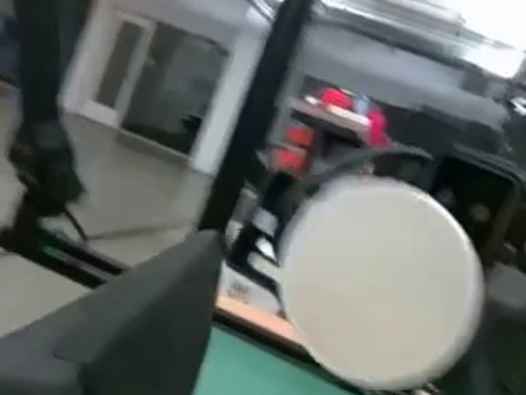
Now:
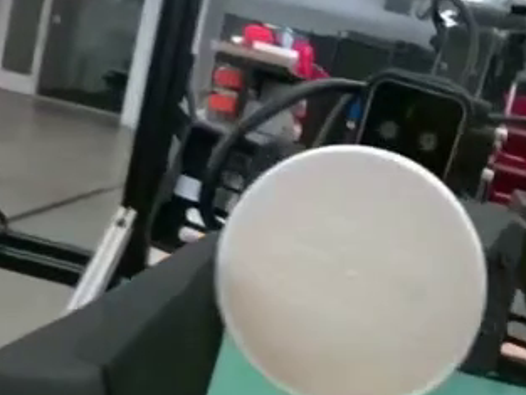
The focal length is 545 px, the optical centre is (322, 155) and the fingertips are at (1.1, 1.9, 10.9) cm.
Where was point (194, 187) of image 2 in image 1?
[269, 221]
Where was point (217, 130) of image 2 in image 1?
[294, 177]
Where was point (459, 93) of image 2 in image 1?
[516, 173]
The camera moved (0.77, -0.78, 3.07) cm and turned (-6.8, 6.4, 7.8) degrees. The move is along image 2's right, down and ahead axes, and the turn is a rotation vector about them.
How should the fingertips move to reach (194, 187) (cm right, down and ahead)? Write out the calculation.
In image 1: (269, 221)
Lens distortion: small
Without the rotation = (269, 221) rotated by (6.8, -6.4, -7.8) degrees = (213, 167)
Shift in y = 167 - 187 = -20 px
Pixels from centre = 167 - 155 = 12 px
Depth = (focal length * move down - pixels from centre * move ahead) / shift = (545 * (-0.78) - 12 * 3.07) / (-20) = (-425.1 - 36.84) / (-20) = -461.94 / (-20) = 23.1 cm
Right of the camera = (x - centre x) * depth / focal length = (194 - 322) * 23.1 / 545 = -5.4 cm
Down from the camera = (y - centre y) * depth / focal length = (187 - 155) * 23.1 / 545 = 1.4 cm
From the fingertips = (right, down, depth) - fingertips = (-5.4, 1.4, 23.1) - (1.1, 1.9, 10.9) = (-6.5, -0.5, 12.2) cm
Is that point where the fingertips would close? no
